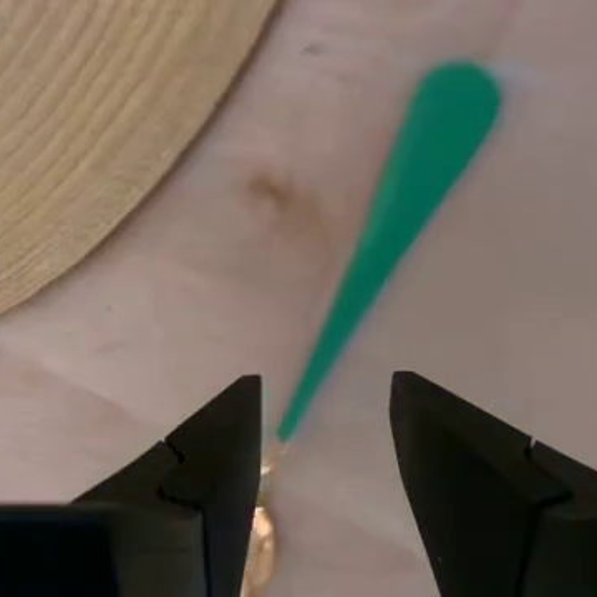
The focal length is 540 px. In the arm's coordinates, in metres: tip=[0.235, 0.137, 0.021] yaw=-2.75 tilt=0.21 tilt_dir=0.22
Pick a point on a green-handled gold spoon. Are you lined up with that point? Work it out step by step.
Green-handled gold spoon: pixel (395, 223)
Going straight down, the gripper lands at: (336, 345)
Error right in the picture ≈ 0.011 m
Error up in the picture ≈ 0.030 m
Picture right, in the arm's axes = (cos(yaw), sin(yaw)) = (cos(-2.75), sin(-2.75)) = (-0.924, -0.382)
Picture up, in the arm's axes = (-sin(yaw), cos(yaw)) = (0.382, -0.924)
Move = error right × picture right + error up × picture up = 0.011 × (-0.924, -0.382) + 0.030 × (0.382, -0.924) = (0.001, -0.032) m
New position = tip + move = (0.235, 0.137) + (0.001, -0.032) = (0.236, 0.105) m
Distance to move = √(0.001² + (-0.032)²) = 0.032 m
Lined up (within 0.02 m)? 0.032 ≥ 0.02, so no
